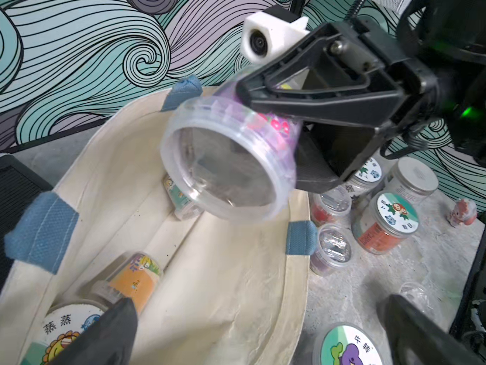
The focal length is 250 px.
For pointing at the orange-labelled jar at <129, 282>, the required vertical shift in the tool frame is down.
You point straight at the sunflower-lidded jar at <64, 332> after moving 19.5 centimeters left and 16.4 centimeters down.
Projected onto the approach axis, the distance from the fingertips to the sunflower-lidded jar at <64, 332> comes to 8.6 centimeters.
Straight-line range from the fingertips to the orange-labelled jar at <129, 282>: 28.9 centimeters.
